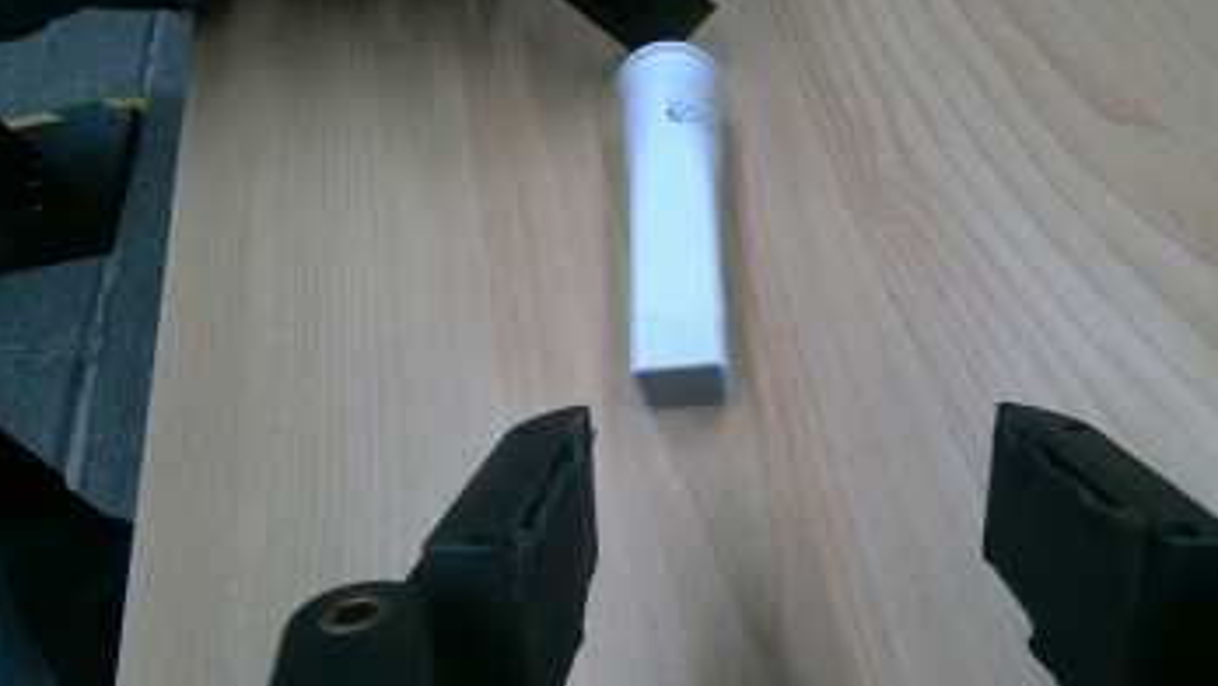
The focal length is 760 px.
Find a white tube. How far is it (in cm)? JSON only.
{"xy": [670, 75], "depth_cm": 18.0}
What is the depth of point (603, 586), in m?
0.15
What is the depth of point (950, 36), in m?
0.21
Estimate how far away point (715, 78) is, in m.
0.19
